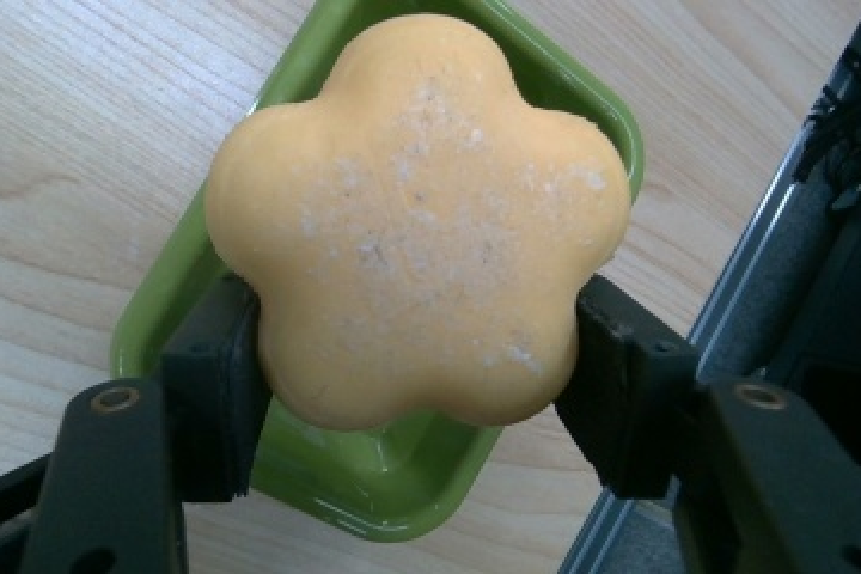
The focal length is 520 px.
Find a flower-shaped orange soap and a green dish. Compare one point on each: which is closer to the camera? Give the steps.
Flower-shaped orange soap: pixel (417, 202), depth: about 6.9 cm
Green dish: pixel (383, 481), depth: about 14.3 cm
Compare the depths: 6.9 < 14.3
Closer to the camera: flower-shaped orange soap
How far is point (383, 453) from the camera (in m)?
0.152
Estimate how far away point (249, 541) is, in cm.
15.7
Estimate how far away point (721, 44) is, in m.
0.180
